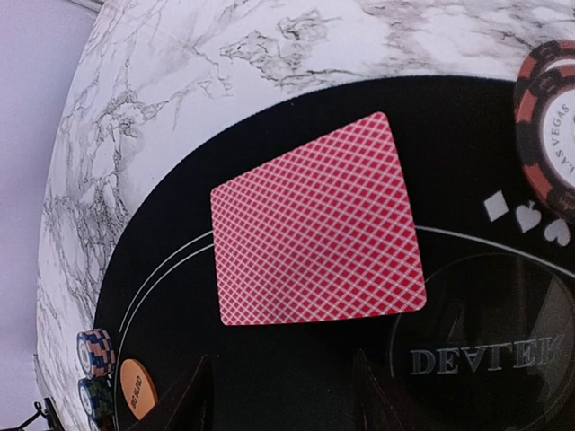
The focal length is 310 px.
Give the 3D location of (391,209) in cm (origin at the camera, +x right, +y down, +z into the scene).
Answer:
(3.4, -0.1, 9.0)

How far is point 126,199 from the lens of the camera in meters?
0.21

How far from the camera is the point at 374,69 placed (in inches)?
4.16

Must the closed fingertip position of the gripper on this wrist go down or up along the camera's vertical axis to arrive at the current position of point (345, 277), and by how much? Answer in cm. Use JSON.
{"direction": "up", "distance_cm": 3.1}

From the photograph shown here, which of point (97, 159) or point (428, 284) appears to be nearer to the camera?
point (428, 284)

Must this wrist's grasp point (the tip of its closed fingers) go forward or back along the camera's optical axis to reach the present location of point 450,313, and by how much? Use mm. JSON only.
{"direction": "back", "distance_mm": 17}

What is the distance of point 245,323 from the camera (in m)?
0.12

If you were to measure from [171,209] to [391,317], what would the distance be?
0.417 feet

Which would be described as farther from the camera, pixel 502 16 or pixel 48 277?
pixel 48 277

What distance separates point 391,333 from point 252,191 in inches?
3.01

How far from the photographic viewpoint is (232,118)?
148 millimetres

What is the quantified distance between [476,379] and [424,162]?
6.9 centimetres

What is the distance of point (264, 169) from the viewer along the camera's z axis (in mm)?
125

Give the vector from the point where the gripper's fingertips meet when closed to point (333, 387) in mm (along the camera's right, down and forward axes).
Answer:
(18, 12, 6)

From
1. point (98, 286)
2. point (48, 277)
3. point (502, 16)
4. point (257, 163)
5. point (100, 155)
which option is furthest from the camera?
point (48, 277)

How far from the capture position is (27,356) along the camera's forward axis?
0.47 metres

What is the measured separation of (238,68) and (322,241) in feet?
0.34

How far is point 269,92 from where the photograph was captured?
0.443ft

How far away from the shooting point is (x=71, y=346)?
0.930 ft

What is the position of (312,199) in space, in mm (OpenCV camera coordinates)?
(11, -5, 109)

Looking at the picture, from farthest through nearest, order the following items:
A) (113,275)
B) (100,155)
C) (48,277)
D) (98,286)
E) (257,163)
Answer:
(48,277) → (100,155) → (98,286) → (113,275) → (257,163)

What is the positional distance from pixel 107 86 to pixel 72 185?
0.12 metres

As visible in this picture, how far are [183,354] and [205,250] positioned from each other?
2.38 inches

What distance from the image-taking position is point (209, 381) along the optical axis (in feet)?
0.29

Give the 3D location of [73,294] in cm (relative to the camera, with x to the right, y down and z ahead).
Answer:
(-22.4, 8.7, 27.6)

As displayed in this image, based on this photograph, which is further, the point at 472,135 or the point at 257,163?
the point at 257,163

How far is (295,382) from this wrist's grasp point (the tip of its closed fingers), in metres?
0.02
